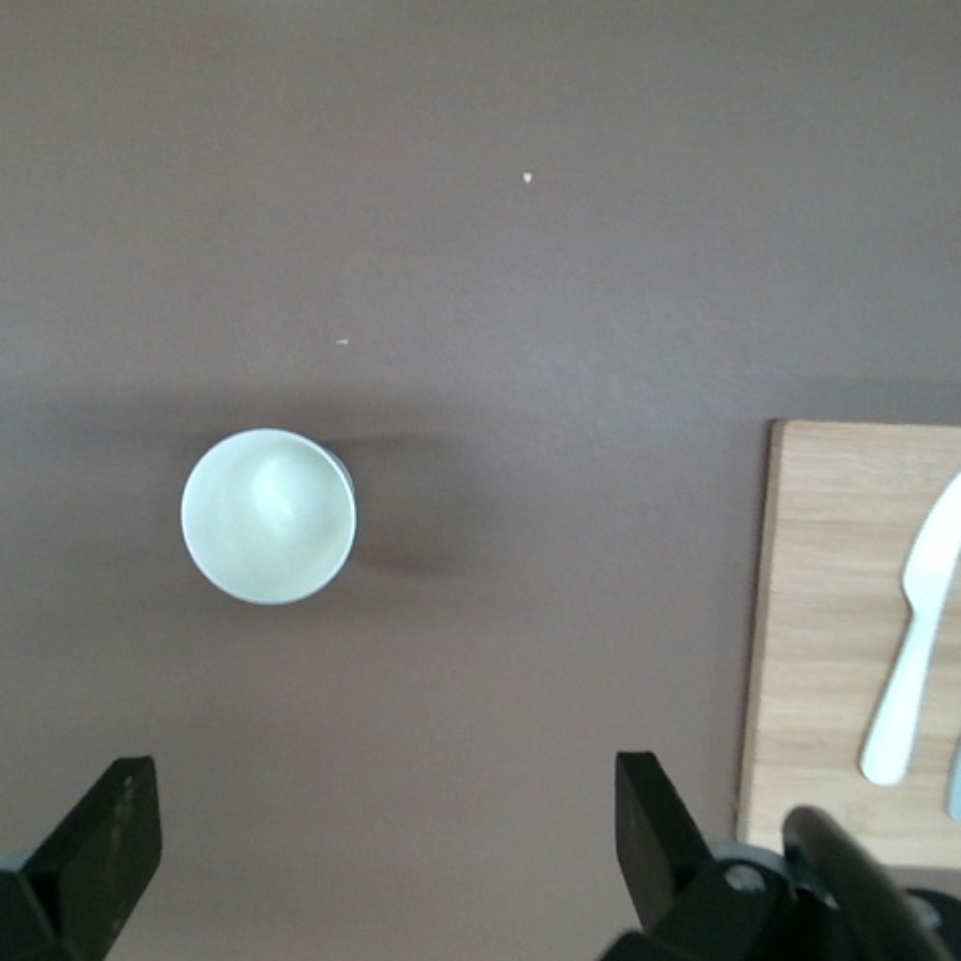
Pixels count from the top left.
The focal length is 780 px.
[request] Suppose I mirror this picture across its vertical axis. Would the white cup then appear on the left or right?
a: left
b: right
[reply] b: right
[request] Which way should a virtual pan shift the view, left or right, so that the white cup drifts toward the centre?
a: right
b: left
[reply] b: left
